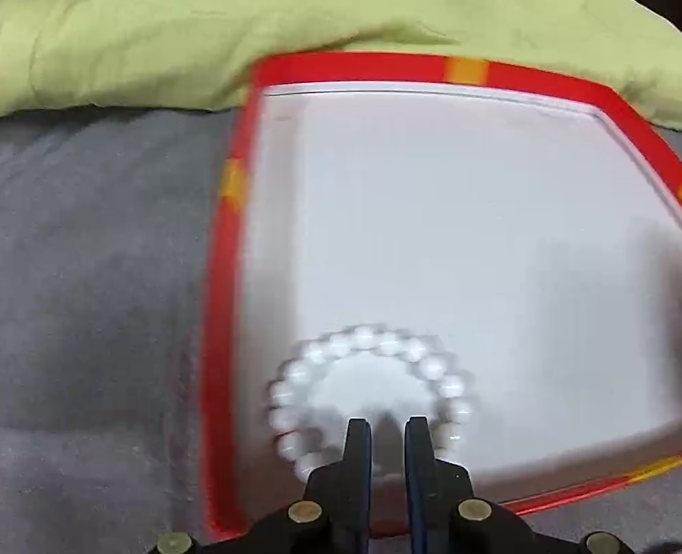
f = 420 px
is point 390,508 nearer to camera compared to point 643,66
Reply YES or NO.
YES
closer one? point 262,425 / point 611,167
point 262,425
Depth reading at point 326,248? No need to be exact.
178 mm
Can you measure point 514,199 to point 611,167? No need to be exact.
102 mm
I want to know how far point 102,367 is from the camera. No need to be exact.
146 mm
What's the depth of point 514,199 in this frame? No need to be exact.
200 mm
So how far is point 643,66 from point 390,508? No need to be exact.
379 mm
